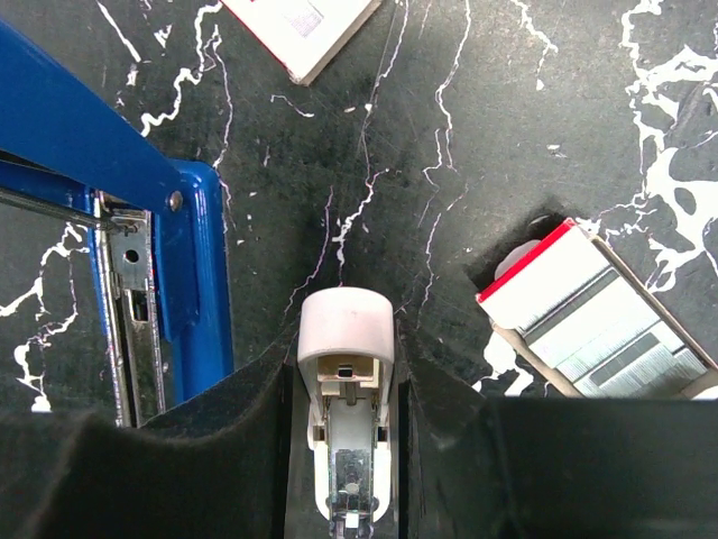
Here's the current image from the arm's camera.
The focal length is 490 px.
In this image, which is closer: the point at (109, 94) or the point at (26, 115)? the point at (26, 115)
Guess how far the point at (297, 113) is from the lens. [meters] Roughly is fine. 0.14 meters
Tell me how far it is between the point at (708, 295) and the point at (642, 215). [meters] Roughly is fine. 0.04 meters
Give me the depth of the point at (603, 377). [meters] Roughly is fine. 0.15 meters
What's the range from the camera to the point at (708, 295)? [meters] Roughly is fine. 0.15 meters
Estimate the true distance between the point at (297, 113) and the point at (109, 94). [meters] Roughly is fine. 0.06 meters
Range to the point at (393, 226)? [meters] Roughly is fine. 0.15 meters
